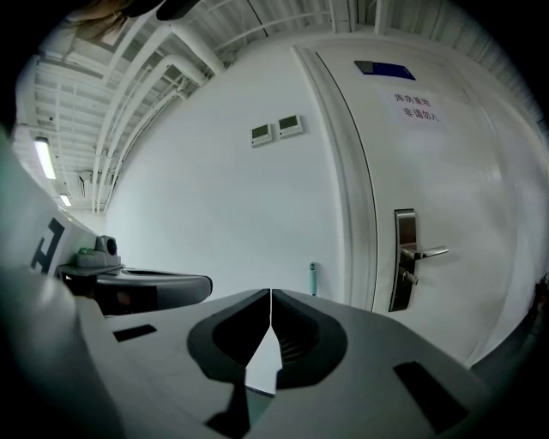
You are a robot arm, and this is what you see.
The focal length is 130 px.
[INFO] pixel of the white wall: column 198, row 172
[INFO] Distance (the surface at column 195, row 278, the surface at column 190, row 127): 0.958m
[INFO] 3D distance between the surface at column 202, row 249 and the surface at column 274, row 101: 0.749m
